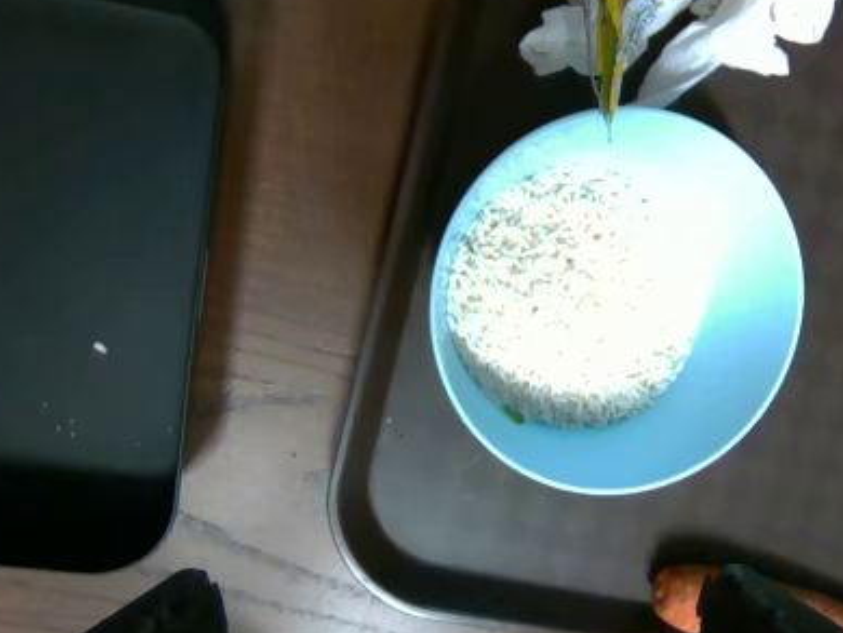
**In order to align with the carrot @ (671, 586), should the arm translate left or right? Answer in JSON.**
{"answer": "right"}

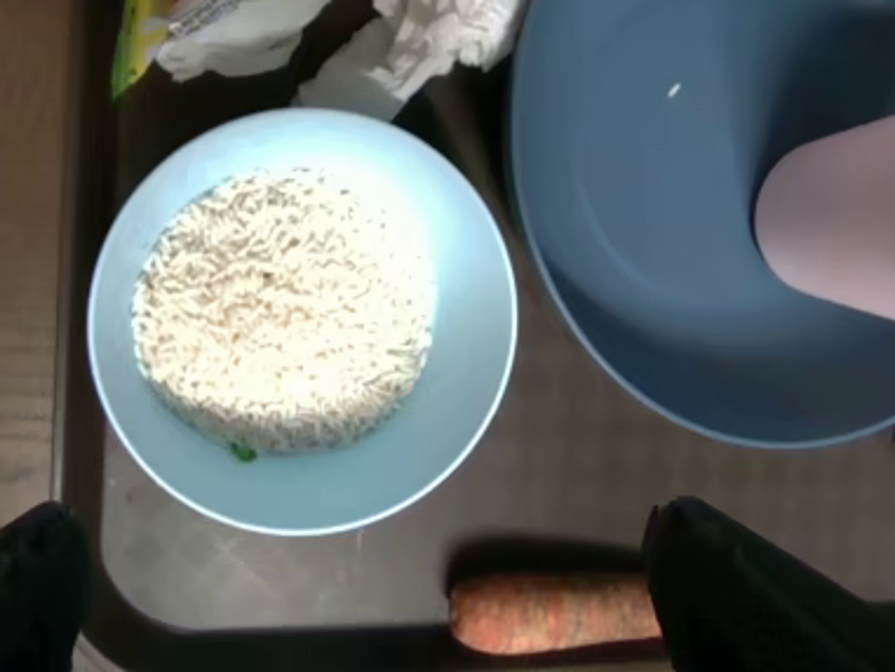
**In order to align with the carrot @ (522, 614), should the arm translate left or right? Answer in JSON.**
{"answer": "right"}

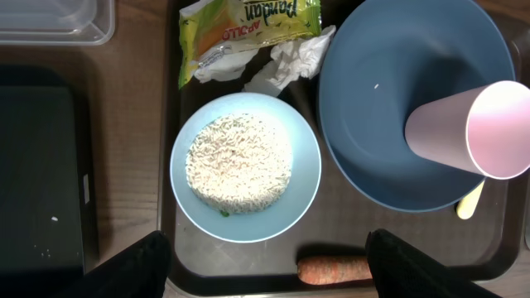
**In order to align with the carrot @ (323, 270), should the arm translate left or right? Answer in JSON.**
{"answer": "right"}

